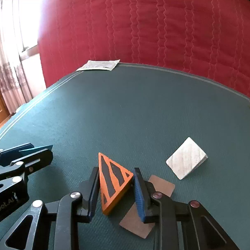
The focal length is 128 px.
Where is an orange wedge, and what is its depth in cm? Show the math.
Pixel: (113, 183)
Edge pixels: (100, 184), (131, 181)
Span in the image = √((131 - 100)² + (184 - 181)²) = 31 px
True span ≈ 2.6 cm
Distance = focal length · true span / span in the image = 128 · 2.6 / 31 = 10.7 cm
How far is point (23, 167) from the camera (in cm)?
8.5
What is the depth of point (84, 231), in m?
0.094
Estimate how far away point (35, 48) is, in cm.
95.3
